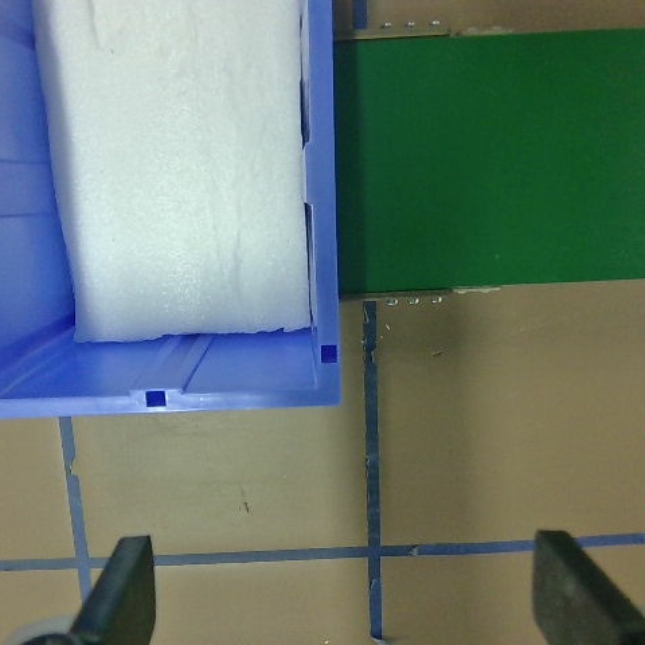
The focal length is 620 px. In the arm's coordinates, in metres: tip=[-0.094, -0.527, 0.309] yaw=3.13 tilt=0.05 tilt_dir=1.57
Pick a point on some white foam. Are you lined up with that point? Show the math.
White foam: pixel (171, 94)
Spot straight below the gripper: (314, 374)
Gap right in the picture ~ -0.087 m
Gap up in the picture ~ 0.166 m
Picture right, in the arm's axes = (cos(yaw), sin(yaw)) = (cos(3.13), sin(3.13)) = (-1.000, 0.012)
Picture up, in the arm's axes = (-sin(yaw), cos(yaw)) = (-0.012, -1.000)
Move = gap right * picture right + gap up * picture up = -0.087 * (-1.000, 0.012) + 0.166 * (-0.012, -1.000) = (0.085, -0.167) m
Goal = tip + move = (-0.094, -0.527) + (0.085, -0.167) = (-0.009, -0.694) m
Length of the move = sqrt(0.085**2 + (-0.167)**2) = 0.187 m
Lined up (within 0.02 m)? 0.187 >= 0.02, so no
